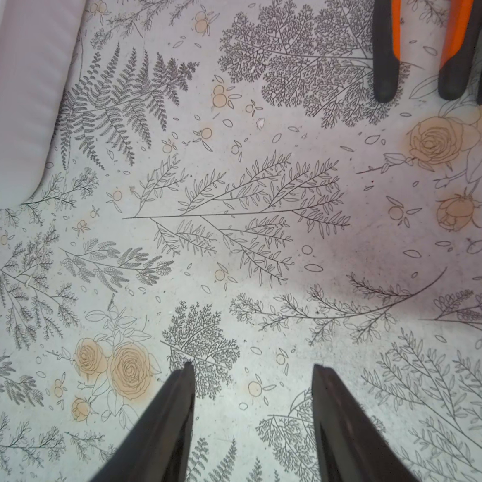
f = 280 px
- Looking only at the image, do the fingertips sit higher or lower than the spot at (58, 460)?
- The fingertips are higher in the image.
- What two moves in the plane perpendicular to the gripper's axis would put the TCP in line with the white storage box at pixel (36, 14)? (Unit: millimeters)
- You'd move 158 millimeters to the left and 128 millimeters up.
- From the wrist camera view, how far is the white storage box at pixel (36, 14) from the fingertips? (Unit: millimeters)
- Distance is 273 millimeters.
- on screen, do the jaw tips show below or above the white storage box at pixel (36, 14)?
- The jaw tips appear below the white storage box at pixel (36, 14) in the photo.
